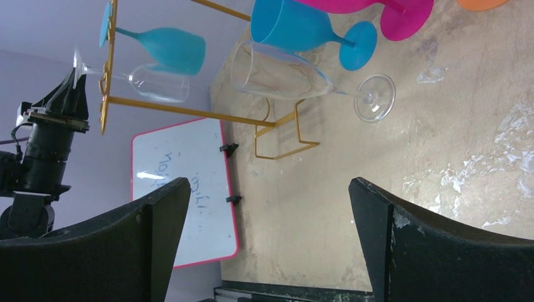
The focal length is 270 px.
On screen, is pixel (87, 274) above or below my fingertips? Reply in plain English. Pixel (87, 274) appears below the fingertips in the image.
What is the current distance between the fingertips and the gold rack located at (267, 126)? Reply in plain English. Distance is 15.0 inches.
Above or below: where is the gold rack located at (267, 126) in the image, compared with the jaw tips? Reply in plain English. In the image, the gold rack located at (267, 126) is above the jaw tips.
